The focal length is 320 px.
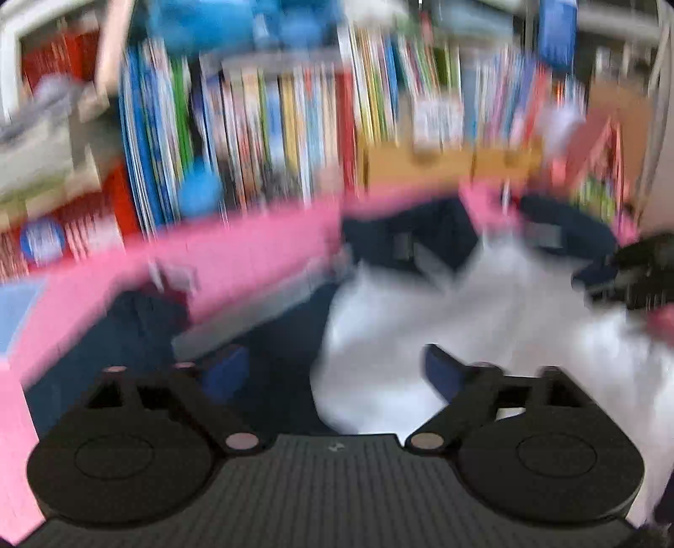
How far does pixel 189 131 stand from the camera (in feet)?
1.241

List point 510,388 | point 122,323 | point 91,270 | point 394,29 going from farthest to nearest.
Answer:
point 394,29 > point 91,270 > point 122,323 > point 510,388

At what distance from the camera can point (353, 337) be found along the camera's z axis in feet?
0.897

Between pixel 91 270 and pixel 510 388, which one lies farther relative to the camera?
pixel 91 270

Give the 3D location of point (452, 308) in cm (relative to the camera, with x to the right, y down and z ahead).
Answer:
(11.7, 3.5, 30.0)

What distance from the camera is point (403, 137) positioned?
1.718 feet

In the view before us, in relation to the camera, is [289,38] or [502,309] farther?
[289,38]

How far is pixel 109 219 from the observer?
14.16 inches

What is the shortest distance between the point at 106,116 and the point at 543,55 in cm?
87.8

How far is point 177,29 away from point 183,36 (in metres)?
0.015

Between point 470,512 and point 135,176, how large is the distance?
1.548ft

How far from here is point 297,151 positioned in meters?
0.487

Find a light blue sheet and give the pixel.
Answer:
(17, 312)

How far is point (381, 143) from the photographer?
1.811 ft

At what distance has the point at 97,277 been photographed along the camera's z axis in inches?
13.59

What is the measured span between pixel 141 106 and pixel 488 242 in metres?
0.500

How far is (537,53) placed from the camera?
19.39 inches

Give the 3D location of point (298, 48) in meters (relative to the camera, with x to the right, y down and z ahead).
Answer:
(-0.057, -0.342, 0.388)
